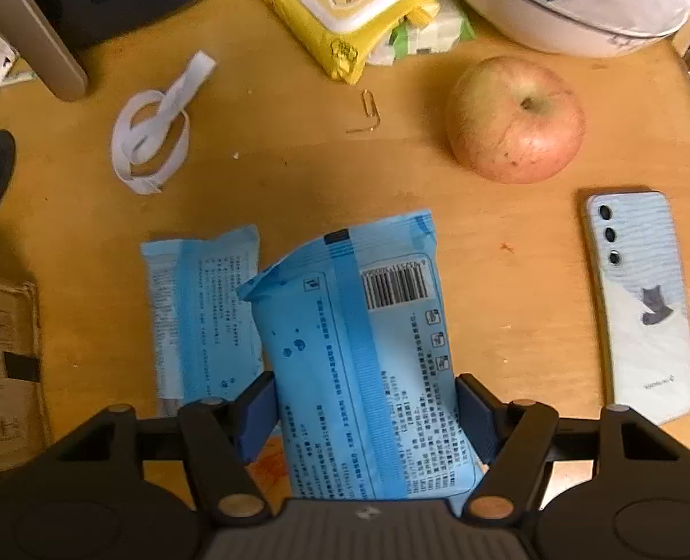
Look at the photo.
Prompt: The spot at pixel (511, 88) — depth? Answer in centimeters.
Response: 19.1 centimeters.

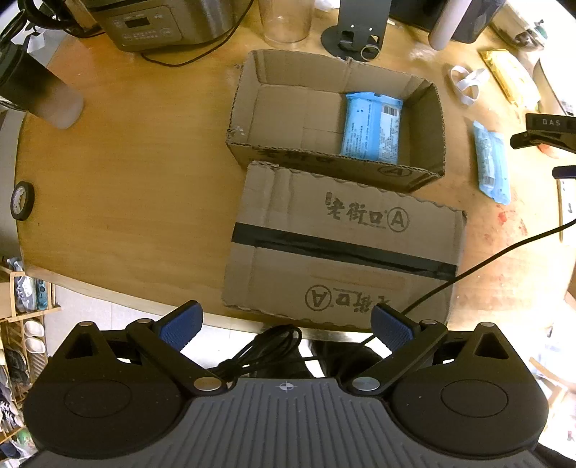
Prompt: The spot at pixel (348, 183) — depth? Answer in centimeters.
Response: 23.2 centimeters.

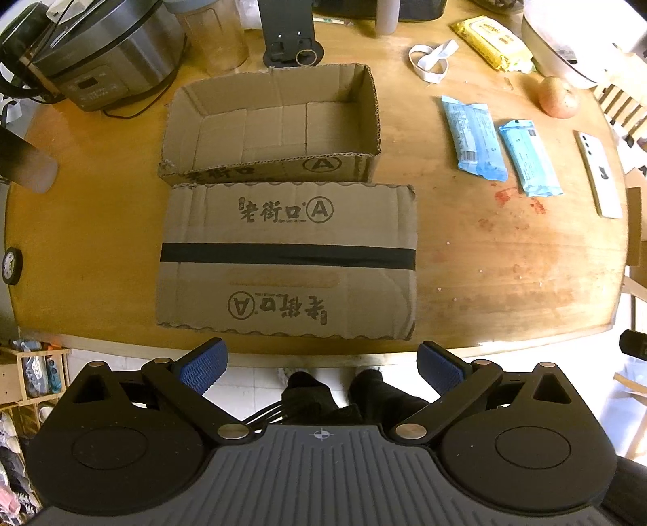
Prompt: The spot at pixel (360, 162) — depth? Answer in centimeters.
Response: 27.0 centimeters.

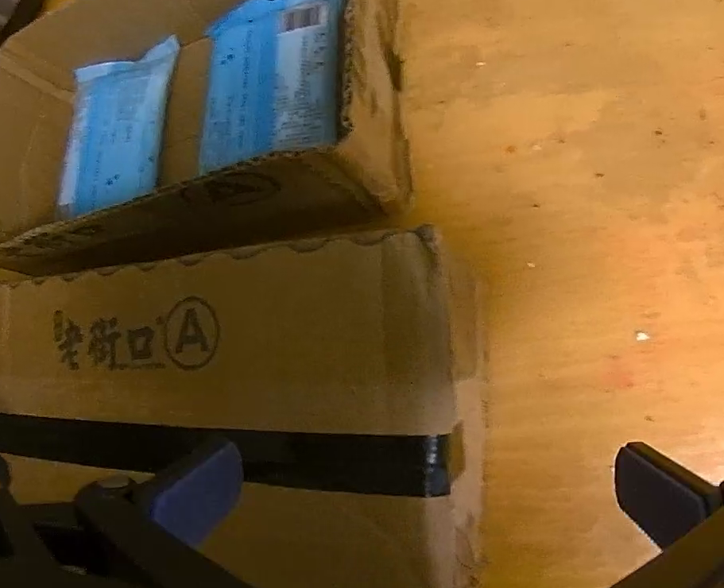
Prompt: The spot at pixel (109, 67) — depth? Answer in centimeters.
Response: 31.8 centimeters.

